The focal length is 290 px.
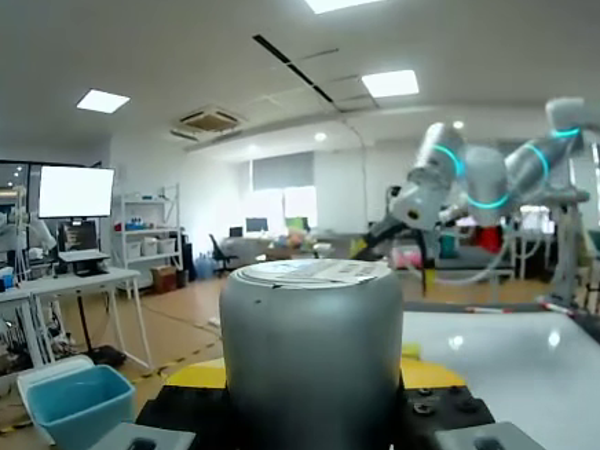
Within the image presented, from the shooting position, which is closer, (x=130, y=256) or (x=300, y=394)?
(x=300, y=394)

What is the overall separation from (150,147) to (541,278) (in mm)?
6857

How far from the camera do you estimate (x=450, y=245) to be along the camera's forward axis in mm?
1819

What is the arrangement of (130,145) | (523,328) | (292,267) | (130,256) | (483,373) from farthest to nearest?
(130,145) → (130,256) → (523,328) → (483,373) → (292,267)

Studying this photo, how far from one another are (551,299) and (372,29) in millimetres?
2722

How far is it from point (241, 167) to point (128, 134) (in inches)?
99.95

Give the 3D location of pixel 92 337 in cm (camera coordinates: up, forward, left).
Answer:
(-107.3, 218.0, 206.7)

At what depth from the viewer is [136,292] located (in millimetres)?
1651

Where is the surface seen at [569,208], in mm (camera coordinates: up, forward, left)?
(156, 1535, -2066)

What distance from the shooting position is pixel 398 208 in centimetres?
50.6

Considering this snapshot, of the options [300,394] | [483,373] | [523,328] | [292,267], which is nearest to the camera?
[300,394]

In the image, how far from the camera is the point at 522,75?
7.347ft

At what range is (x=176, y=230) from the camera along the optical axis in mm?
4758

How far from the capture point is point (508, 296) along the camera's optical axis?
9.124 ft

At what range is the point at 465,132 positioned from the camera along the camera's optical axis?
4140 millimetres

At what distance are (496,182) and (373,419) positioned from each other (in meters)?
0.60

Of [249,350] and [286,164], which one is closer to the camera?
[249,350]

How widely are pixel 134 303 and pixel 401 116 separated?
4.55 meters

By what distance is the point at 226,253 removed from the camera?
18.078 ft

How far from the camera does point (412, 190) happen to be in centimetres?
50.7

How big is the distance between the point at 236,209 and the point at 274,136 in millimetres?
1933

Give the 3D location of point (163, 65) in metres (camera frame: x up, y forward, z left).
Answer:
(1.606, 2.385, 1.399)
